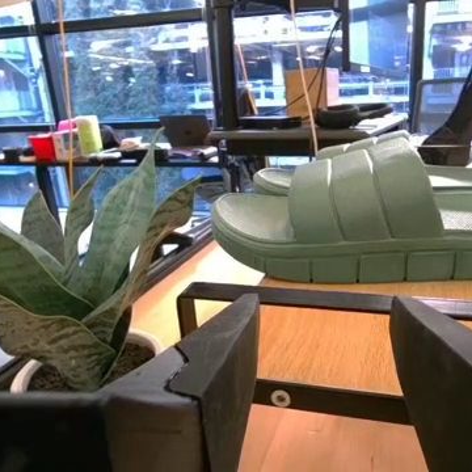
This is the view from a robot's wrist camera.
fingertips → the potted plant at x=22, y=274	7.3 in.
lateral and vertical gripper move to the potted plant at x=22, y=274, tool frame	5.9 in left, 1.4 in down.
